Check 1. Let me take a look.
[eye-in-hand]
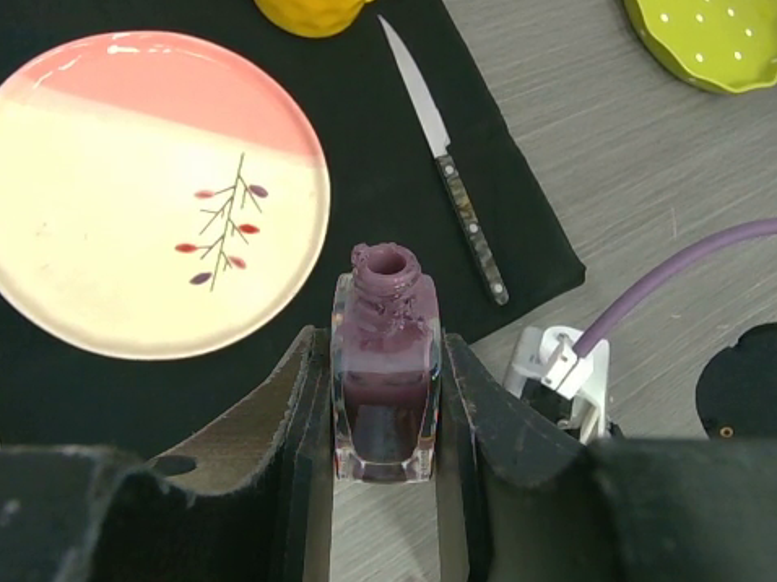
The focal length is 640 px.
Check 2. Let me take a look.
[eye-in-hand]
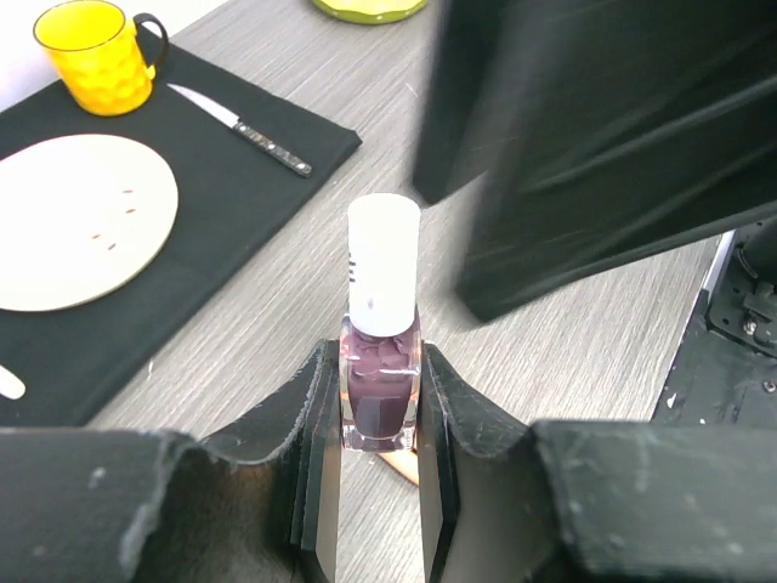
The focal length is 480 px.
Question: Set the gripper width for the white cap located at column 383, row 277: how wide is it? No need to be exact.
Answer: ~15 millimeters.

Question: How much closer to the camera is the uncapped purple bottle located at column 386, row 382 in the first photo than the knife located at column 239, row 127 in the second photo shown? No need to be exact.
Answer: 409 millimeters.

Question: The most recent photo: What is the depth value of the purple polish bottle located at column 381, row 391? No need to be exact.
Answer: ~114 millimeters.

